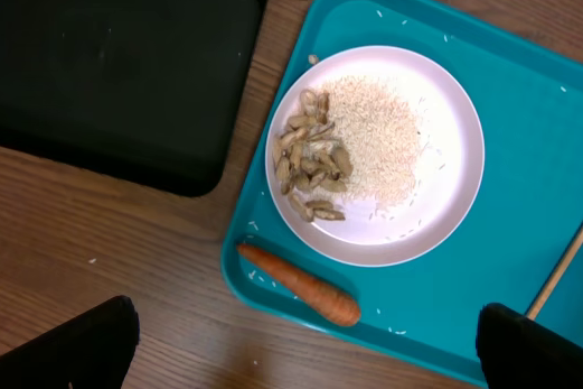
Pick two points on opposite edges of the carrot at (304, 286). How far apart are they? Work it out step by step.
Physical size ≈ 12.6 cm
Endpoints: (237, 246), (358, 319)
Size in pixels = √((358 - 237)² + (319 - 246)²) = 141 px
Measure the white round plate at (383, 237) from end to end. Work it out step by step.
Physical size ≈ 18.9 cm
Endpoints: (325, 255), (424, 57)
Size in pixels = √((424 - 325)² + (255 - 57)²) = 221 px
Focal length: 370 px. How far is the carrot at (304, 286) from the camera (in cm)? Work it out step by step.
Distance = focal length × physical size / size in pixels = 370 × 12.6 / 141 = 33.1 cm
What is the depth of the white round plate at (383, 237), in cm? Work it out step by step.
Distance = focal length × physical size / size in pixels = 370 × 18.9 / 221 = 31.6 cm
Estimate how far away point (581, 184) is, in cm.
33.8
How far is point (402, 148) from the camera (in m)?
0.322
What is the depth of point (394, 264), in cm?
32.5
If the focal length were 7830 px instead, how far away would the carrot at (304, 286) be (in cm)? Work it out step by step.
Distance = focal length × physical size / size in pixels = 7830 × 12.6 / 141 = 699.7 cm
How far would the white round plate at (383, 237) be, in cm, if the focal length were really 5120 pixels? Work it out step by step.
Distance = focal length × physical size / size in pixels = 5120 × 18.9 / 221 = 437.9 cm
